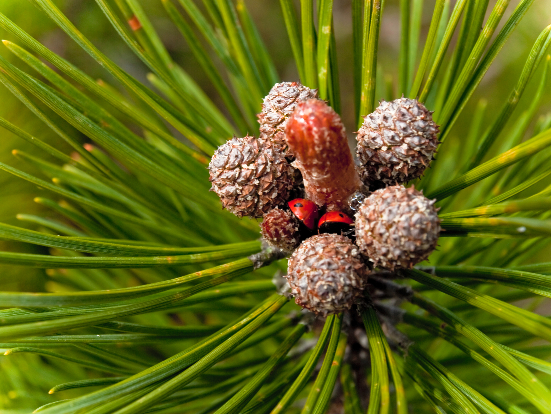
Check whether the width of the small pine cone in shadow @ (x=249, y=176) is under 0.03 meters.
Yes.
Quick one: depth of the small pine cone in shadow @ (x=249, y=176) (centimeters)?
9.6
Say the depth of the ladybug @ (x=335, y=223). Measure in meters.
0.094
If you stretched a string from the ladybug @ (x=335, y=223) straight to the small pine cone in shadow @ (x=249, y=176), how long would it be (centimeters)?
1.7
